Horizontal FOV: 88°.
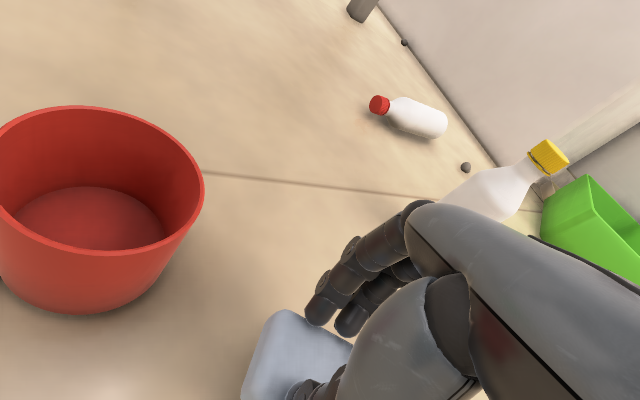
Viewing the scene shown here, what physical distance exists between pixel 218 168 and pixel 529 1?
2.927 feet

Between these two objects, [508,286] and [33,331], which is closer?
[508,286]

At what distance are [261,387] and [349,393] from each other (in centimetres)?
7.4

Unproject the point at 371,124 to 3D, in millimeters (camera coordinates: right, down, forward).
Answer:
(87, -127, 556)

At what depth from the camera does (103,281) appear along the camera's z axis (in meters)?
0.155

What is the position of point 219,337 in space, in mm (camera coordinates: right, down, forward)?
(-66, 90, 217)

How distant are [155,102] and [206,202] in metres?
0.115

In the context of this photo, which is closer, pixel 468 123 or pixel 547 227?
pixel 547 227

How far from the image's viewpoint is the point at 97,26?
324mm

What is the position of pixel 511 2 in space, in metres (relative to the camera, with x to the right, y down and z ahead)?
(0.478, -0.493, 0.826)

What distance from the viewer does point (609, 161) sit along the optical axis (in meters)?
0.850

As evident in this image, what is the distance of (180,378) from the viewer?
19.2cm

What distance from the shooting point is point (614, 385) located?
0.154ft

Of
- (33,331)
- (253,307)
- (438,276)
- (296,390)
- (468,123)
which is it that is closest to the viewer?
(438,276)

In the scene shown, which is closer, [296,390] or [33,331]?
[296,390]

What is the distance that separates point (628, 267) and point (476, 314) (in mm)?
782

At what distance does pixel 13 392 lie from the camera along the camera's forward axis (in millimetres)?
152

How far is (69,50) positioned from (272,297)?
0.904ft

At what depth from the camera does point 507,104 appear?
2.681 feet

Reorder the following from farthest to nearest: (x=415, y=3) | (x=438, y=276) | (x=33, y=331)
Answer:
(x=415, y=3) > (x=33, y=331) > (x=438, y=276)

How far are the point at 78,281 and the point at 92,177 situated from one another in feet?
0.292

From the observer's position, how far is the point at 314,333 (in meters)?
0.182

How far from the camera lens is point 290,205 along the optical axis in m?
0.329
